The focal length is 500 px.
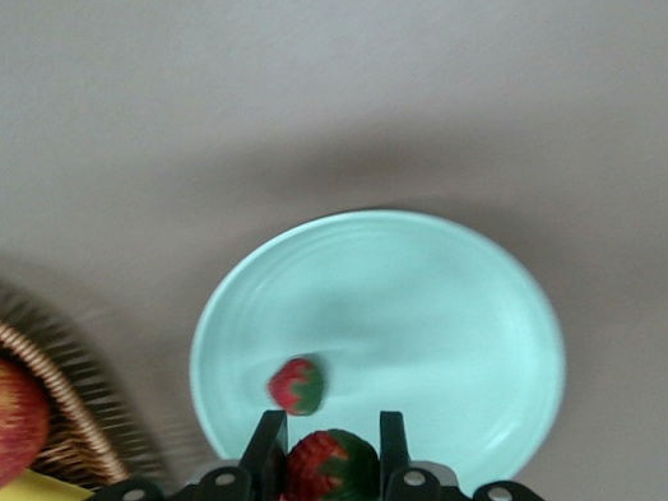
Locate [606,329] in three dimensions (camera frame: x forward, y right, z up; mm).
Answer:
(274, 156, -45)

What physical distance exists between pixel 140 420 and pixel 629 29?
0.341m

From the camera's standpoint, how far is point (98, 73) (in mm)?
243

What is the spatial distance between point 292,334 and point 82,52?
17.5cm

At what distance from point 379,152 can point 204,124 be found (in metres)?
0.088

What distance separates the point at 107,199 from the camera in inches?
10.36

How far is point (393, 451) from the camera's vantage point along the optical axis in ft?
0.434

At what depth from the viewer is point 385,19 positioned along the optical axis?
228mm

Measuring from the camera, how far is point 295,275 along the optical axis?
0.267 metres

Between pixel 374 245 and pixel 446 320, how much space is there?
0.061 metres

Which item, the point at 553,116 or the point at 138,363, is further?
the point at 138,363

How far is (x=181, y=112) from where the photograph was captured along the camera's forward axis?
0.247 metres

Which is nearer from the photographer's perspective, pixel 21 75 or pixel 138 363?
pixel 21 75

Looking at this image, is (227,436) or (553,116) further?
(227,436)

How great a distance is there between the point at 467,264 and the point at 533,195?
1.95 inches

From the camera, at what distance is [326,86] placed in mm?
239

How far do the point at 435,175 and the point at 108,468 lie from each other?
0.783ft

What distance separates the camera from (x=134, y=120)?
249 millimetres

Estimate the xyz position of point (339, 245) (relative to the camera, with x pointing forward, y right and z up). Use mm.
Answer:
(258, 3, 3)

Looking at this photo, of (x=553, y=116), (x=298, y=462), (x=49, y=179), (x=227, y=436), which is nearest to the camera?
(x=298, y=462)

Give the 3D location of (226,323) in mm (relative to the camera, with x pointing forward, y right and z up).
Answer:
(271, -58, -39)

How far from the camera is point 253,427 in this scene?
294 millimetres

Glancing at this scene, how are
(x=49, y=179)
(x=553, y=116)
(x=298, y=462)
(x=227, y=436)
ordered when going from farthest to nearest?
(x=227, y=436)
(x=49, y=179)
(x=553, y=116)
(x=298, y=462)
